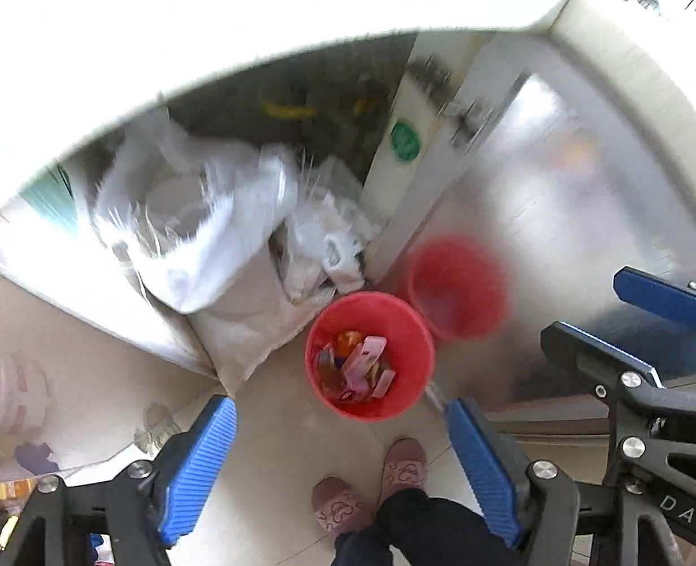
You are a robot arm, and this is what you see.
Seen from the camera, the shiny metal door at [561, 243] lies at a depth of 26.3 centimeters.
The pale tiled floor at [267, 521] lies at roughly 60.8 centimeters from the camera.
The point at [126, 485] and the pale tiled floor at [267, 521] sit about 73.4 centimeters from each other.
The depth of the point at [192, 315] exceeds that of the point at [126, 485] by 52.4 centimeters.
In this image, the point at [373, 489] is behind the point at [401, 117] by roughly 32.1 centimeters.
Taking the point at [77, 115] as the reference, the point at [216, 126] is farther away by 37.1 centimeters.
The point at [423, 20] appears at a camera distance of 11.5 centimeters.
